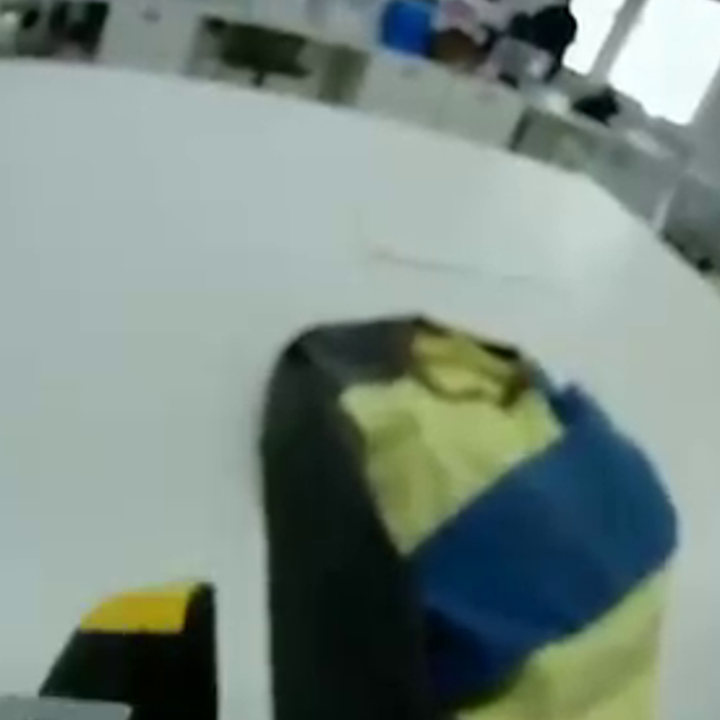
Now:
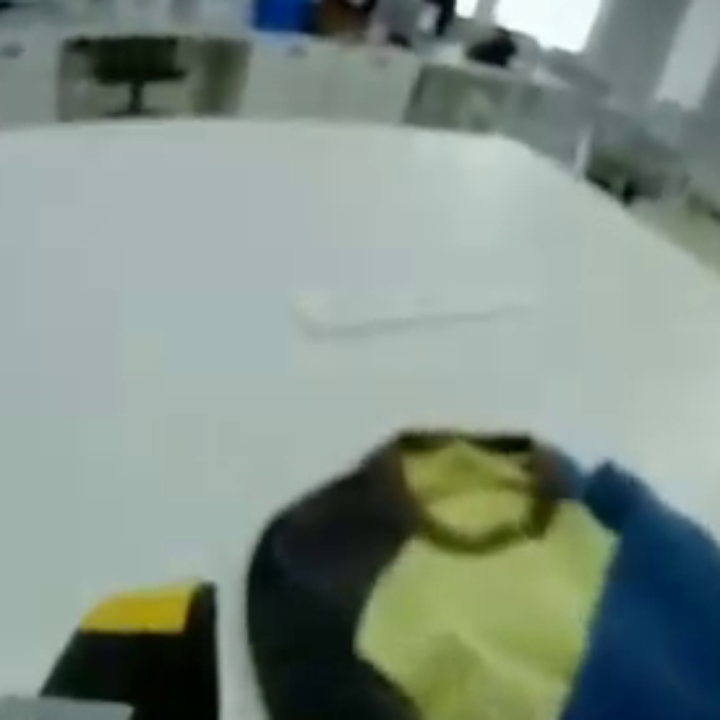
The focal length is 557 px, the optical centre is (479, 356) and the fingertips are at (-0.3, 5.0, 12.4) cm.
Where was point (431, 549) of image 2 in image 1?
[418, 387]
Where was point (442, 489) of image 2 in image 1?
[439, 358]
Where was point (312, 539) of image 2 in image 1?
[335, 346]
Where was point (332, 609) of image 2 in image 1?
[336, 384]
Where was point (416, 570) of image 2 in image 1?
[402, 393]
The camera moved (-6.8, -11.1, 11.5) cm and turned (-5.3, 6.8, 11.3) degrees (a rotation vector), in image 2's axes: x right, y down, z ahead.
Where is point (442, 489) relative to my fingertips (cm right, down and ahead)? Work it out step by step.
Match in image 1: (439, 358)
Lens distortion: small
Without the rotation = (439, 358) rotated by (5.3, -6.8, -11.3) degrees = (368, 321)
Shift in y = 321 - 489 = -168 px
Pixels from centre = 321 - 356 = -35 px
Depth = (focal length * move down - pixels from centre * move ahead) / shift = (557 * (-11.1) - (-35) * 11.5) / (-168) = (-6182.7 - (-402.5)) / (-168) = -5780.2 / (-168) = 34.4 cm
Right of the camera: about -2.4 cm
Down from the camera: about 8.4 cm
Offset = (right, down, depth) - fingertips = (-2.4, 8.4, 34.4) - (-0.3, 5.0, 12.4) = (-2.1, 3.4, 22.0) cm
If I closed now, would that point be between the fingertips? no
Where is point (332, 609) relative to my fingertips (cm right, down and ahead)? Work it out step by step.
Match in image 1: (336, 384)
Lens distortion: too large to triangulate
Estimated depth: about 22.9 cm
Right of the camera: about -6.7 cm
Down from the camera: about 11.5 cm
Offset = (right, down, depth) - fingertips = (-6.7, 11.5, 22.9) - (-0.3, 5.0, 12.4) = (-6.4, 6.5, 10.5) cm
If I closed now, would that point be between the fingertips? no
